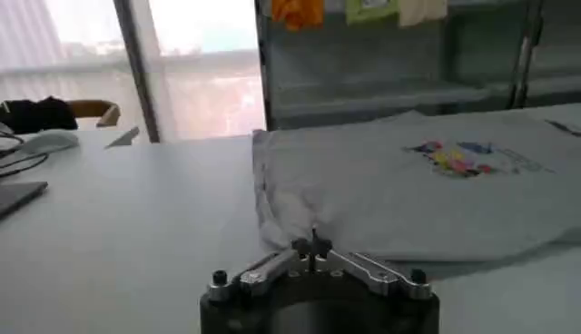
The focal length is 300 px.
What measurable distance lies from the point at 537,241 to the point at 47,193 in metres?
0.609

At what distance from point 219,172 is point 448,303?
354mm

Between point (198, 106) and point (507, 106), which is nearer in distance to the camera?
point (507, 106)

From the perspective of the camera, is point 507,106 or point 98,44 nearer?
point 507,106

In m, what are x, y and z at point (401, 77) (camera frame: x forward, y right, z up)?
(1.549, 0.572, 0.484)

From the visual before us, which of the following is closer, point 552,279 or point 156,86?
point 552,279

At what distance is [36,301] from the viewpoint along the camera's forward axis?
246 millimetres

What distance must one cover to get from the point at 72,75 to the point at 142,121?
1.439ft

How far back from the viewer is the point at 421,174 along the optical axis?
1.364 ft

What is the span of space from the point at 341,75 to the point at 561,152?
1.169 meters

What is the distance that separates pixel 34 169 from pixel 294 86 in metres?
1.171

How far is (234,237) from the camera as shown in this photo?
31.1cm

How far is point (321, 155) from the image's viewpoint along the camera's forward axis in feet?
1.657

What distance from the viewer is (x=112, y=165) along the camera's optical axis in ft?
1.737

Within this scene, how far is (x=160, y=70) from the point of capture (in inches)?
65.46

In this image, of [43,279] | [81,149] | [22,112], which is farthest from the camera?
[22,112]

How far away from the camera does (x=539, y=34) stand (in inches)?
41.59

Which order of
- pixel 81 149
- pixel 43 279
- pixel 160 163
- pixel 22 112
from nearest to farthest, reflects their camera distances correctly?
pixel 43 279 → pixel 160 163 → pixel 81 149 → pixel 22 112

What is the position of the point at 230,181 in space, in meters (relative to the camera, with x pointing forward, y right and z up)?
(0.440, -0.090, -0.015)

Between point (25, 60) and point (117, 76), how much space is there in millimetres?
478

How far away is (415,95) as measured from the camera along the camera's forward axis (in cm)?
121.0

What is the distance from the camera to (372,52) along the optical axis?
4.864 feet

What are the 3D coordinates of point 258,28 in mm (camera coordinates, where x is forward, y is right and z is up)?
(969, -108, 462)
